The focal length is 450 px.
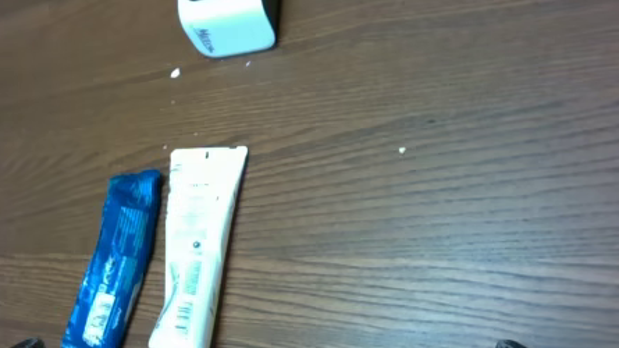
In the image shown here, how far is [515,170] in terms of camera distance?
1.137 ft

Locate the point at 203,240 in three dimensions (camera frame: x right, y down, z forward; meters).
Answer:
(-0.090, 0.056, 0.373)

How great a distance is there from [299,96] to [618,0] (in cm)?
25.6

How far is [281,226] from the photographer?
1.277ft

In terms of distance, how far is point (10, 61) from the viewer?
619 mm

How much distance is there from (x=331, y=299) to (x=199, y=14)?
0.290 m

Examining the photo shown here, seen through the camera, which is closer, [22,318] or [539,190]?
[539,190]

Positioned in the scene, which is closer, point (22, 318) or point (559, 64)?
point (559, 64)

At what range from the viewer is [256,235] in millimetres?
394

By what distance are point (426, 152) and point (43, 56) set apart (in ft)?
1.737

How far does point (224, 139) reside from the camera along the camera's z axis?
44.3 cm

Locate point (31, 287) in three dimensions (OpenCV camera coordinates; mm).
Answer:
(-303, 123, 457)

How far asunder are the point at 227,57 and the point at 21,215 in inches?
12.05

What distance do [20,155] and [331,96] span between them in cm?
40.6

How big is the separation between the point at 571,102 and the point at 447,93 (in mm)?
87

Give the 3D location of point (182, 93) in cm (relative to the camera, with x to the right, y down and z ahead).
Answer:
(-13.8, -8.6, 48.3)

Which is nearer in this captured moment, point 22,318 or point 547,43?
point 547,43

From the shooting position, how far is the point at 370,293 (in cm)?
34.6

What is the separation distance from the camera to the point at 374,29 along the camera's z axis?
431 millimetres

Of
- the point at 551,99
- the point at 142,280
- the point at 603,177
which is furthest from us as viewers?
the point at 142,280

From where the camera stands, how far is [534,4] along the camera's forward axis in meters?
0.389

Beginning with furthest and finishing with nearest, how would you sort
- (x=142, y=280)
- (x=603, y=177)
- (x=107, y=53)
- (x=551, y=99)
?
1. (x=107, y=53)
2. (x=142, y=280)
3. (x=551, y=99)
4. (x=603, y=177)

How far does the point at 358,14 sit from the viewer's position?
44.4 cm
